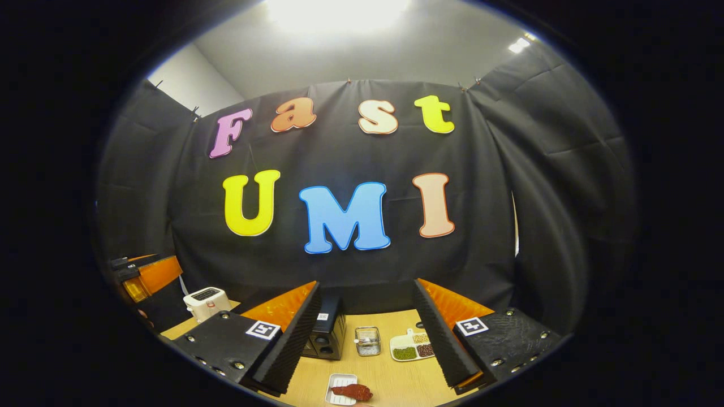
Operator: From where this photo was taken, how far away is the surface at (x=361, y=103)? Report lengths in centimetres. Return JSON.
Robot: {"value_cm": 79.2}
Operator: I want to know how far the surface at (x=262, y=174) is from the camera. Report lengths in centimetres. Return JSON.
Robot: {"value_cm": 70.8}
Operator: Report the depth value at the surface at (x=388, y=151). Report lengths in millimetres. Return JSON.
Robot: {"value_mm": 767}
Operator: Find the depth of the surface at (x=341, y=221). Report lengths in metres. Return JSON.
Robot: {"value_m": 0.717}
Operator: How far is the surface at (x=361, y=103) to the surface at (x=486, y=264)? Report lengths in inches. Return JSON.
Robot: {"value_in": 43.4}
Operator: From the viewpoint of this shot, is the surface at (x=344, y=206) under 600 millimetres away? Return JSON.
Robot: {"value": false}
